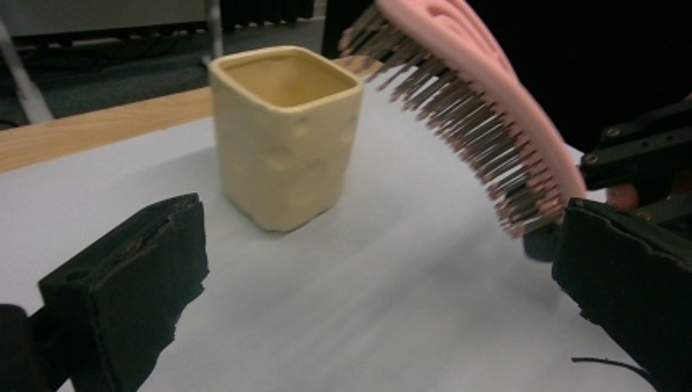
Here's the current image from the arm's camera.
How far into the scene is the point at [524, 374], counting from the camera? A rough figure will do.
approx. 23 centimetres
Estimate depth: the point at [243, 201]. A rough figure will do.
approx. 27 centimetres
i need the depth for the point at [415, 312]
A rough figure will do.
approx. 25 centimetres
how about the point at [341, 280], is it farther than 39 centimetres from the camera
no
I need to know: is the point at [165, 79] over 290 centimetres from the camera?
no
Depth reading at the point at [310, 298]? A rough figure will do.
approx. 24 centimetres
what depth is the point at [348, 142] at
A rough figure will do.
approx. 26 centimetres
